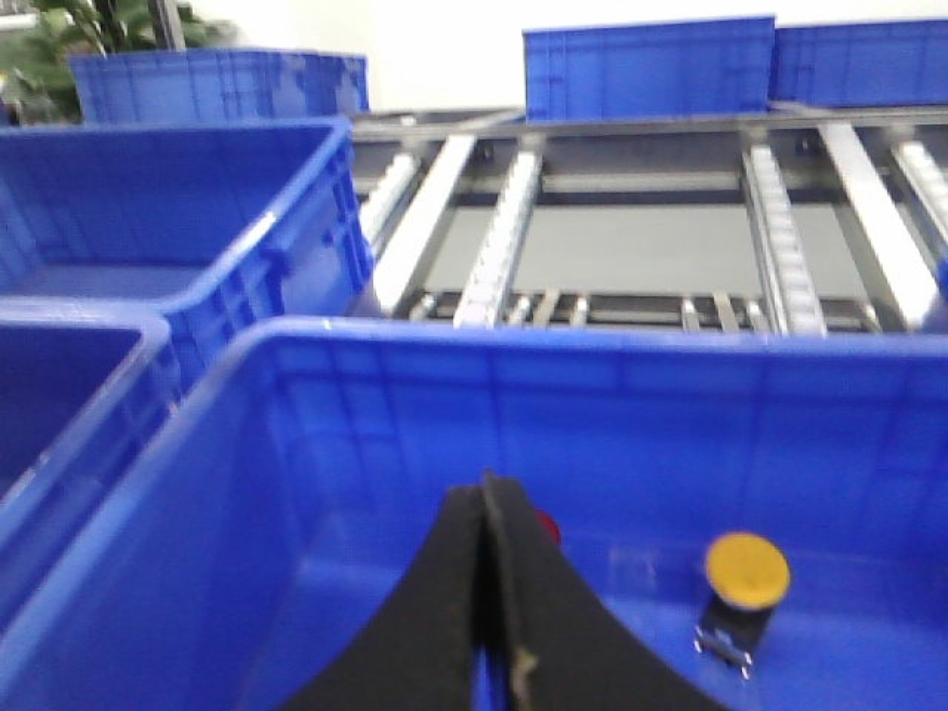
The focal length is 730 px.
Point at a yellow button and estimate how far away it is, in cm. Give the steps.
Location: (745, 569)
Edge pixels: (720, 598), (773, 545)
Size in pixels = sqrt((773 - 720)**2 + (598 - 545)**2) = 75 px
True size ~ 3.9 cm
Distance = focal length * true size / size in pixels = 730 * 3.9 / 75 = 38.0 cm
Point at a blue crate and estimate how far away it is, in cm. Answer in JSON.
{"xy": [264, 525], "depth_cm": 43.1}
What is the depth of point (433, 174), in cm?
95.0
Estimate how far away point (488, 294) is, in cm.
72.4
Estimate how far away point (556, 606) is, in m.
0.078
